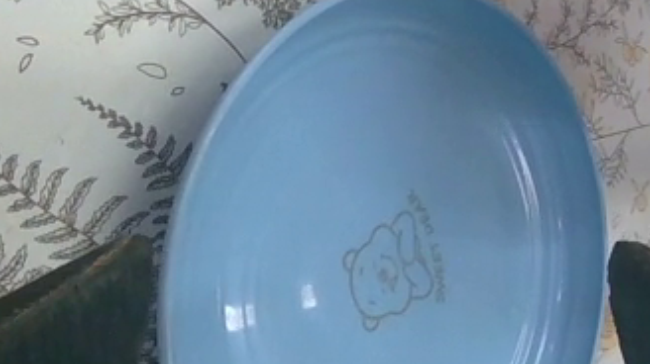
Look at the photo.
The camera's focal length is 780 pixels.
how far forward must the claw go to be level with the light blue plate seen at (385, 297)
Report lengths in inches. 2.2 inches
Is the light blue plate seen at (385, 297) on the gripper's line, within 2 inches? No
